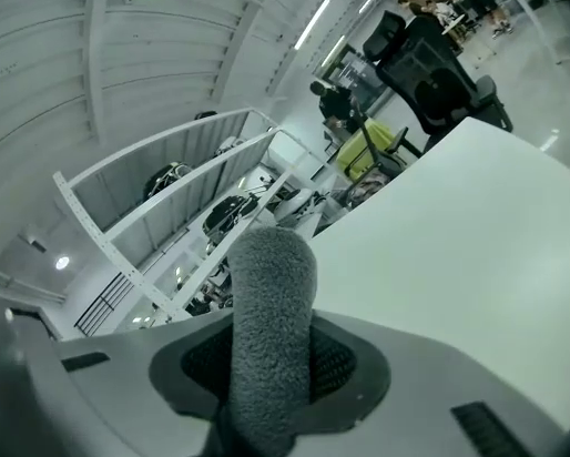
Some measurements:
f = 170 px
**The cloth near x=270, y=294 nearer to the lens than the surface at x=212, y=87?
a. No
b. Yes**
b

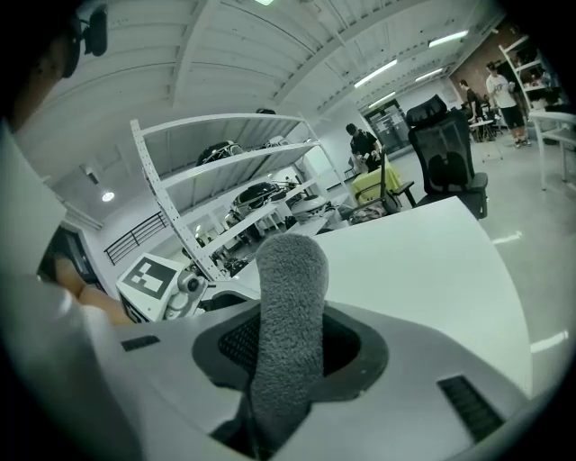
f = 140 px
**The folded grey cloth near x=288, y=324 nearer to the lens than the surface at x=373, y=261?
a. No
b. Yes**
b

